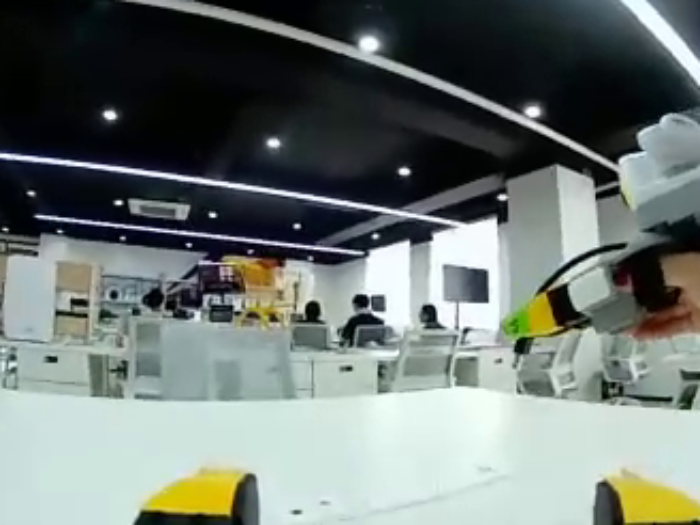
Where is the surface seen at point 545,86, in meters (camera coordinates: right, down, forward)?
(1.670, -1.565, 3.479)

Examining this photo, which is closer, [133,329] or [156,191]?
[133,329]

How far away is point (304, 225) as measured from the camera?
6.45 meters

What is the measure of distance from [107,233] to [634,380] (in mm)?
6901

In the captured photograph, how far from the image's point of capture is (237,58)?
328.4 centimetres

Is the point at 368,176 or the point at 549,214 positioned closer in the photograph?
the point at 549,214

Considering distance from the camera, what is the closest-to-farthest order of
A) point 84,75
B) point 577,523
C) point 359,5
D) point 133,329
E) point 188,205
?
point 577,523 < point 133,329 < point 359,5 < point 84,75 < point 188,205

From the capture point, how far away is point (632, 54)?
9.122 feet

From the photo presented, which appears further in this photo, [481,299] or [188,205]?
[188,205]

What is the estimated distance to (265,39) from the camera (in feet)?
9.98

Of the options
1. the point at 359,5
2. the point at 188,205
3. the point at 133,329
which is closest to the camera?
the point at 133,329

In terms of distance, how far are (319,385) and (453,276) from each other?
2291 mm

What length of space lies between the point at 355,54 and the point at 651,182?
9.515 ft

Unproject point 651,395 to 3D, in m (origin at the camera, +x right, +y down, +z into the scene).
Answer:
(2.929, 1.342, 3.580)

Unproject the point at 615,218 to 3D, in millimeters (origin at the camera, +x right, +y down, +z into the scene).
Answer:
(3384, -575, 5055)

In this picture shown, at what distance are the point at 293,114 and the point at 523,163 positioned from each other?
8.559 ft

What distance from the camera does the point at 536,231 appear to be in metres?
4.38

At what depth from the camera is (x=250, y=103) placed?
154.77 inches

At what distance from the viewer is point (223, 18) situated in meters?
2.43

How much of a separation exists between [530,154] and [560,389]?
2.62 m

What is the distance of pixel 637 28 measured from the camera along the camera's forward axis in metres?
2.49

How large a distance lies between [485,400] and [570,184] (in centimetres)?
405.3

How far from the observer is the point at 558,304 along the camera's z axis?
288mm
